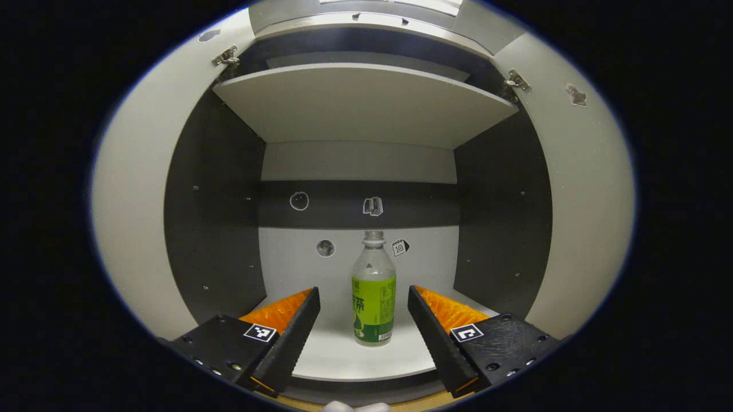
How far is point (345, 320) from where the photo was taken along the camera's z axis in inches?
11.54

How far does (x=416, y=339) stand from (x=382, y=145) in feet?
1.48

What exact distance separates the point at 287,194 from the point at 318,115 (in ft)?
0.63

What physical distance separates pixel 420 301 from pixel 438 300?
1.4 centimetres

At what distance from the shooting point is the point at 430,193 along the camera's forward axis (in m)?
0.41

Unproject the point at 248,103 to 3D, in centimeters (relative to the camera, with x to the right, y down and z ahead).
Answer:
(-18.3, -18.7, 19.7)

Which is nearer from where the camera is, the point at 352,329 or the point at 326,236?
the point at 352,329

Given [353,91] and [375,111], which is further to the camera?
[375,111]

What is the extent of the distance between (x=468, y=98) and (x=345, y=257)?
40.8 centimetres

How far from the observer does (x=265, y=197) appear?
354 mm

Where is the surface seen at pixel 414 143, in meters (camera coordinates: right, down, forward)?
(0.119, -0.176, 0.404)

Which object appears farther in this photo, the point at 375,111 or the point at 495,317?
the point at 375,111

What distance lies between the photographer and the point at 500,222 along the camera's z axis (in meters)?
0.27

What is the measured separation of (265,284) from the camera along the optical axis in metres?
0.34

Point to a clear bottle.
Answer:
(373, 291)

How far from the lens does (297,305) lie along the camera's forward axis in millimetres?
115

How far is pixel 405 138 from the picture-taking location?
376mm

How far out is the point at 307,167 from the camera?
1.221ft
